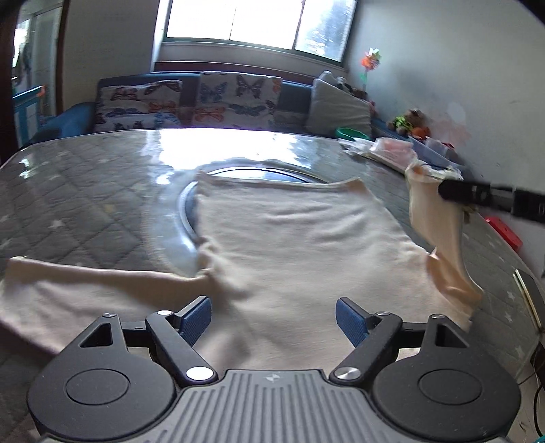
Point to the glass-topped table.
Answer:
(85,177)

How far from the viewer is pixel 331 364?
0.551 ft

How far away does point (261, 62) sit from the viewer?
2.12 m

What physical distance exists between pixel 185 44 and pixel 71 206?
2.40 meters

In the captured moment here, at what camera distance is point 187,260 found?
0.24 metres

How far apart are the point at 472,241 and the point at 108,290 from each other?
1.895ft

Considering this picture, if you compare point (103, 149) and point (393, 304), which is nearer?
point (393, 304)

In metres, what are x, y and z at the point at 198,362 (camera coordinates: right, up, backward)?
(-0.022, -0.036, -0.066)

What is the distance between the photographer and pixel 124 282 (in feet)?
0.62

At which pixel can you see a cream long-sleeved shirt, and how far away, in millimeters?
(293, 239), 289 millimeters

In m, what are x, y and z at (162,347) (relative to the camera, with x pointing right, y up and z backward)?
(-0.036, -0.035, -0.072)

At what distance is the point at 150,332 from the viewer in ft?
0.28

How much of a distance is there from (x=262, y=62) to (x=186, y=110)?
1.16 meters

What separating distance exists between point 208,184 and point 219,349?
241 mm

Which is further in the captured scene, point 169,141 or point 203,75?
point 203,75

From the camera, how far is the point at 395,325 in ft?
0.28

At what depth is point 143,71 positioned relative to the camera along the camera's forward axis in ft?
4.58

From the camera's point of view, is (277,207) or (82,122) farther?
(82,122)

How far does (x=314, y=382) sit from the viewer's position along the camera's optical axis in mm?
57
